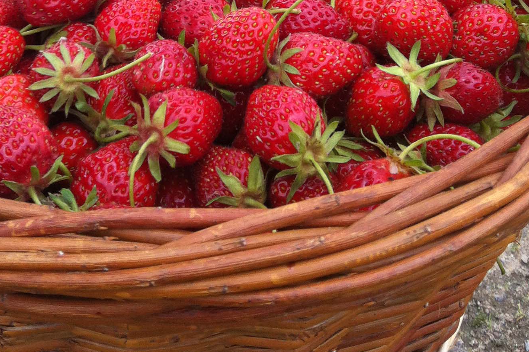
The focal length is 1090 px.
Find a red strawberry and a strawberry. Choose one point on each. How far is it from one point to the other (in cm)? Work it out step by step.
Red strawberry: pixel (6, 150), depth ≈ 39.4 cm
Strawberry: pixel (318, 63), depth ≈ 41.8 cm
Difference across the image ≈ 12.0 cm
Depth difference = 41.8 − 39.4 = 2.4 cm
Distance = √(difference across the image² + depth difference²) = √(12.0² + 2.4²) = 12.2 cm
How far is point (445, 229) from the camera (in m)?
0.340
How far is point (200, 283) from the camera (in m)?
0.333
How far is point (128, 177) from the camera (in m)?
0.395
